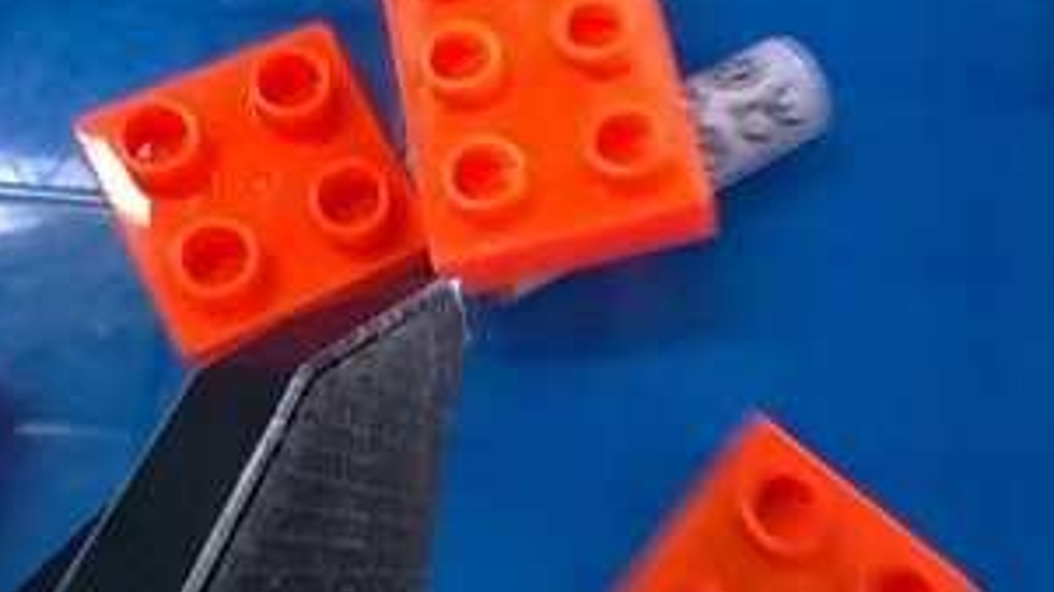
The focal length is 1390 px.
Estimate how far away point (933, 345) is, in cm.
16.9
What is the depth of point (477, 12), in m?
0.155
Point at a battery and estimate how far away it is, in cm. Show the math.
Pixel: (751, 103)
Endpoints: (733, 58), (782, 155)
Span in the image = √((782 − 733)² + (155 − 58)²) = 109 px
Actual span ≈ 1.3 cm
Distance = focal length × actual span / span in the image = 1390 × 1.3 / 109 = 16.6 cm
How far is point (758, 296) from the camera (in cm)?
16.7
